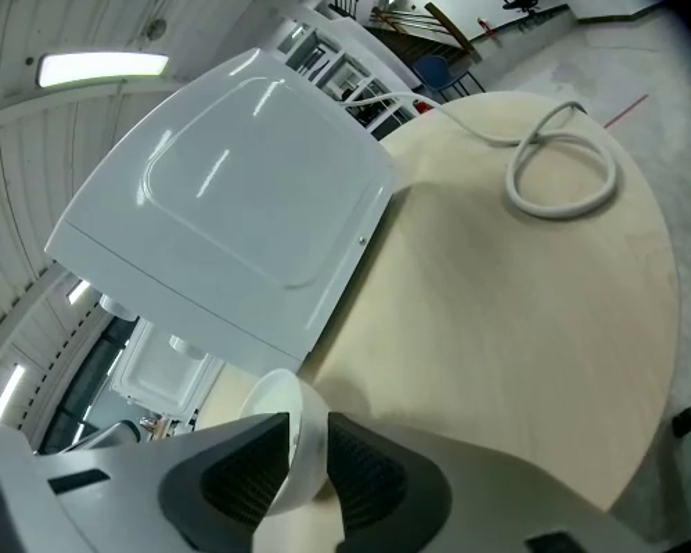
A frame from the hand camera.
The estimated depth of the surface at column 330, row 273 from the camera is 19.7 cm.
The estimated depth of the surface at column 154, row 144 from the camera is 11.4 cm.
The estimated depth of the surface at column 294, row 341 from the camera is 17.0 cm.
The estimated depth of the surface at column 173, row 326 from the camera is 11.6 cm.
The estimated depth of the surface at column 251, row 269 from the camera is 15.4 cm.
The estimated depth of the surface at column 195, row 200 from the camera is 13.2 cm.
